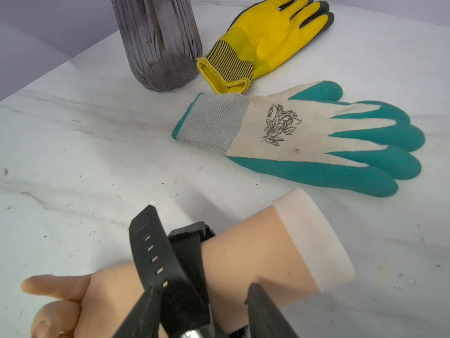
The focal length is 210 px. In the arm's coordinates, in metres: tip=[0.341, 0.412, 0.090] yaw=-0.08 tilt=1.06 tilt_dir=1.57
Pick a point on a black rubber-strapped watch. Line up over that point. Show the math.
Black rubber-strapped watch: at (181, 284)
Spot straight below the gripper: (204, 297)
Gap right in the picture ≈ -0.009 m
Gap up in the picture ≈ 0.004 m
Picture right, in the arm's axes = (cos(yaw), sin(yaw)) = (cos(-0.08), sin(-0.08)) = (0.997, -0.080)
Picture up, in the arm's axes = (-sin(yaw), cos(yaw)) = (0.080, 0.997)
Move = gap right × picture right + gap up × picture up = -0.009 × (0.997, -0.080) + 0.004 × (0.080, 0.997) = (-0.009, 0.005) m
New position = tip + move = (0.341, 0.412) + (-0.009, 0.005) = (0.332, 0.417) m
Length of the move = √((-0.009)² + 0.005²) = 0.010 m
Already lined up (within 0.02 m)? 0.010 < 0.02, so yes
